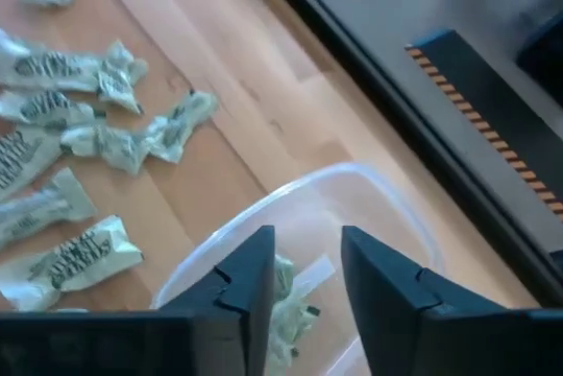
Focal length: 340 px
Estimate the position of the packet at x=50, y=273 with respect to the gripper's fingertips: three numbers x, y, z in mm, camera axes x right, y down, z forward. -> [-119, 22, 48]
